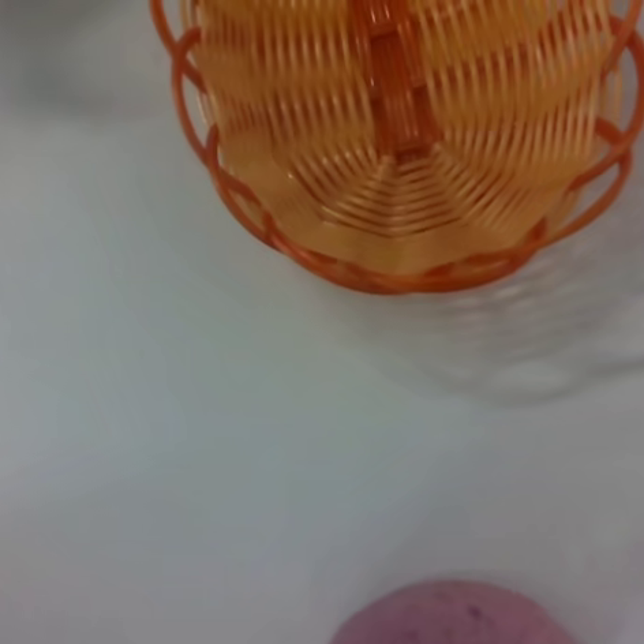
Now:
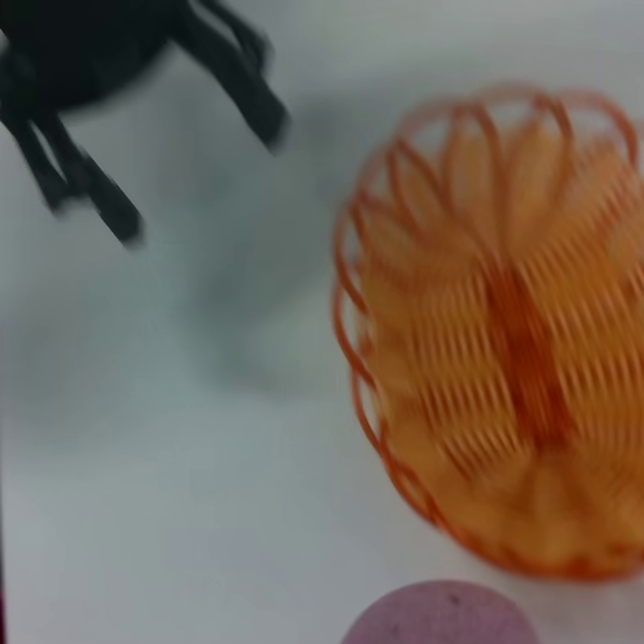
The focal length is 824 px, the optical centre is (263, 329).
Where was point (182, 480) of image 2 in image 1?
out of view
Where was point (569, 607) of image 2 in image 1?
[424, 332]
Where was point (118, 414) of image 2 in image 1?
out of view
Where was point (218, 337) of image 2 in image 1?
[19, 46]
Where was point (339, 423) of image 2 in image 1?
[170, 145]
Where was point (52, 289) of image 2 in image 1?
out of view
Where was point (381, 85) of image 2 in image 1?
out of view
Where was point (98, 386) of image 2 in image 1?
out of view
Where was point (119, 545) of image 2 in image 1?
out of view
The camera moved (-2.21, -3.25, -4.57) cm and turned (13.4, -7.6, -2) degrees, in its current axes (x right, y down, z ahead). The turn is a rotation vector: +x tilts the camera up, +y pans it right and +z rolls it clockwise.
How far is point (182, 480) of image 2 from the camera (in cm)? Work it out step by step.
Same point in image 1: out of view, so can't triangulate
Depth by eye ≈ 32.6 cm
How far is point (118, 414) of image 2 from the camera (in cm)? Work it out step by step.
Same point in image 1: out of view, so can't triangulate
Depth by eye ≈ 34.8 cm
